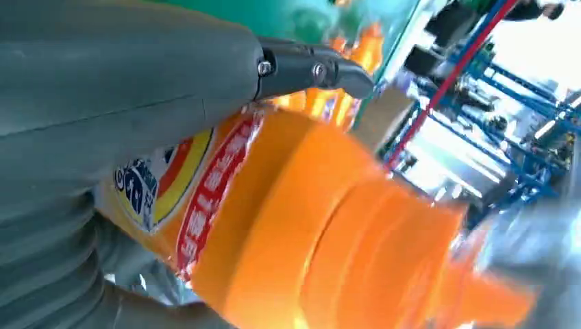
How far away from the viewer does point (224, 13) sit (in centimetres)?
30.5

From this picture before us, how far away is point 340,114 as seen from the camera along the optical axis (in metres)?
0.653

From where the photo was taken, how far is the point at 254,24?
0.350m
